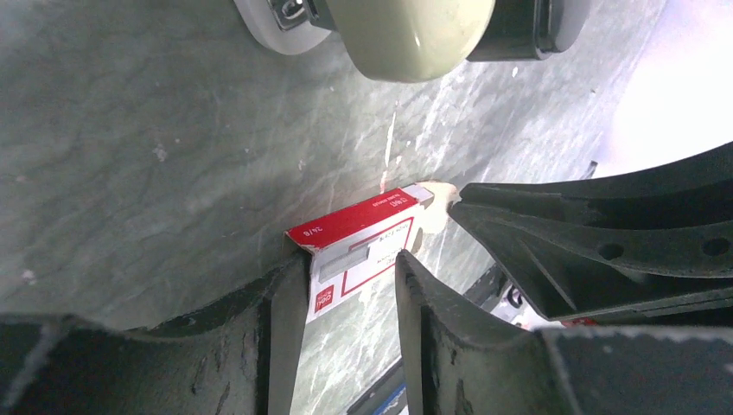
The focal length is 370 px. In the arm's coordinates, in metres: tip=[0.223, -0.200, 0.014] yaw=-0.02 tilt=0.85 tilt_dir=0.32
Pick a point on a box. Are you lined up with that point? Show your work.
Box: at (354, 239)
Spot straight below the gripper: (350, 253)
Gap right in the picture ≈ 0.002 m
Gap up in the picture ≈ 0.007 m
Picture right, in the arm's axes = (cos(yaw), sin(yaw)) = (cos(-0.02), sin(-0.02)) = (1.000, -0.020)
Picture up, in the arm's axes = (-sin(yaw), cos(yaw)) = (0.020, 1.000)
Move = gap right × picture right + gap up × picture up = 0.002 × (1.000, -0.020) + 0.007 × (0.020, 1.000) = (0.002, 0.007) m
Goal = tip + move = (0.223, -0.200) + (0.002, 0.007) = (0.225, -0.193) m
Length of the move = √(0.002² + 0.007²) = 0.007 m
Lined up (within 0.02 m)? 0.007 < 0.02, so yes
